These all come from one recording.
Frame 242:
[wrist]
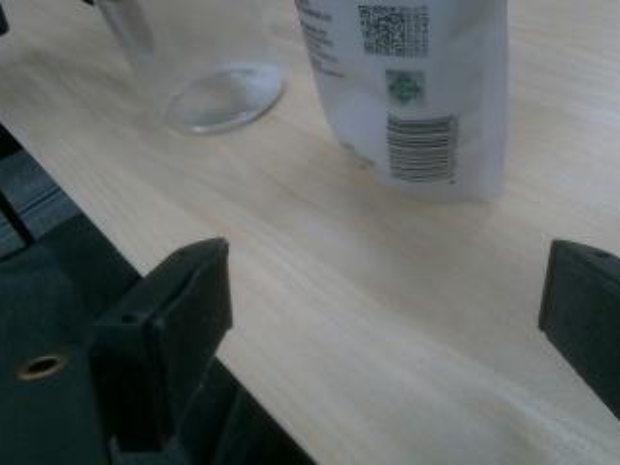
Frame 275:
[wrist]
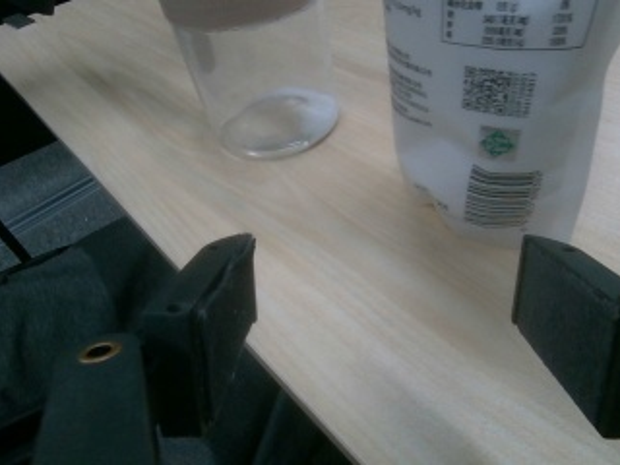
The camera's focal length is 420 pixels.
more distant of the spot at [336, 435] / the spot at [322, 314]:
spot at [322, 314]
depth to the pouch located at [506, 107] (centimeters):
12.7
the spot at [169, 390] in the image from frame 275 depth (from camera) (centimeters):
7.0
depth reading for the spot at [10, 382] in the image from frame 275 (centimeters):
30.3
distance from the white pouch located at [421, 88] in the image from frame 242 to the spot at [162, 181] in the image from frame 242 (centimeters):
14.7
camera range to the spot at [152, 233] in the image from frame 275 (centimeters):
22.5
